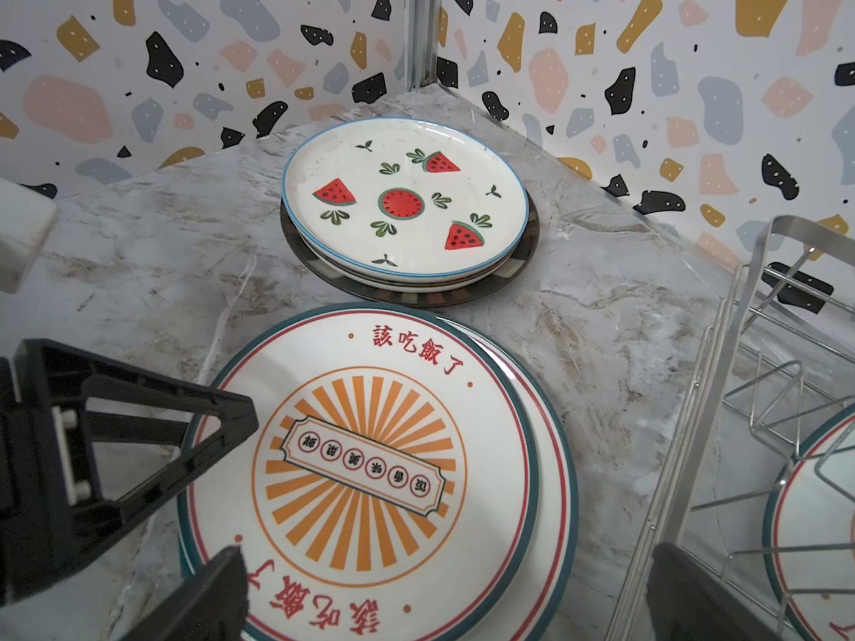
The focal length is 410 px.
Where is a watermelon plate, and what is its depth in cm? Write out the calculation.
Position in the image: (405, 204)
Edges: (379, 204), (424, 204)
Size in the image = 424 - 379 = 45 px
True size: about 3.9 cm
Distance from the camera = focal length * true size / size in the image = 410 * 3.9 / 45 = 35.5 cm
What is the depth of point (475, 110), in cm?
56.6
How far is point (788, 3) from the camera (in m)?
0.320
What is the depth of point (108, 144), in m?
0.412
